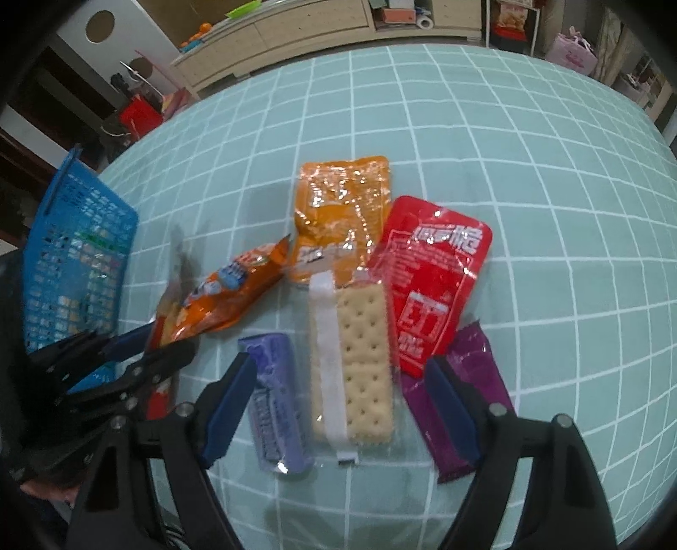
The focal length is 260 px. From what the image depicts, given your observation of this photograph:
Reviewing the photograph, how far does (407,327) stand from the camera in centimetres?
12.4

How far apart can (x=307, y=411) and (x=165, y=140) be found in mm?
396

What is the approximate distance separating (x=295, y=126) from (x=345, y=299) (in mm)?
167

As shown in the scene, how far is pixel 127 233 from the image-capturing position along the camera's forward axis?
211 mm

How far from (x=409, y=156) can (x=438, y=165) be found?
21 millimetres

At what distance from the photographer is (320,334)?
0.13 metres

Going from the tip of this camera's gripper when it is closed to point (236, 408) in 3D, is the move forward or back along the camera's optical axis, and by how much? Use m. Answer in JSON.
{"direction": "back", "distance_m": 0.044}

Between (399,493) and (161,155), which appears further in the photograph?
(161,155)

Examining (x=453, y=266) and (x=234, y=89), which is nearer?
(x=453, y=266)

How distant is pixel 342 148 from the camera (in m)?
0.17

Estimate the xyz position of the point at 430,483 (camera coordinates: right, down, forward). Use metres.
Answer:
(0.049, 0.107, 0.105)

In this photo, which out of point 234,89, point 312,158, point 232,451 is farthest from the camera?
point 234,89

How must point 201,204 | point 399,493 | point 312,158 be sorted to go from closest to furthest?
point 399,493 → point 312,158 → point 201,204

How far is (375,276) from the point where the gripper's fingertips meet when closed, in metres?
0.05

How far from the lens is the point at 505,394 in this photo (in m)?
0.10

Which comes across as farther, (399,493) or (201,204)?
(201,204)

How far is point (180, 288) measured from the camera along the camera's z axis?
0.581 ft

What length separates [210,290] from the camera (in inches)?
5.52

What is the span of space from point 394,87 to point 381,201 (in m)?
0.14

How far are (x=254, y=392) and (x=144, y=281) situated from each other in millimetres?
173

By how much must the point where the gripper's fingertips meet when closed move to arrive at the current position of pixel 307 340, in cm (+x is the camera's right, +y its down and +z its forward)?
(-1.9, -0.6, 1.5)

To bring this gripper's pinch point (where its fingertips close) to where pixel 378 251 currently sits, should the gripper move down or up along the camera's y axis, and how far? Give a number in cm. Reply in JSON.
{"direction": "up", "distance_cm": 5.6}

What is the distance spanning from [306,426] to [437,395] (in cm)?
7.7

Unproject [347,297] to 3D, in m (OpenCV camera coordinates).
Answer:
(0.004, 0.005, 0.128)

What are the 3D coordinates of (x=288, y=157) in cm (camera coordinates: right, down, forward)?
(-4.1, -10.3, 18.5)

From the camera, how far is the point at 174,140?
260 millimetres

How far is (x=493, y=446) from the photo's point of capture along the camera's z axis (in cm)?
5.3
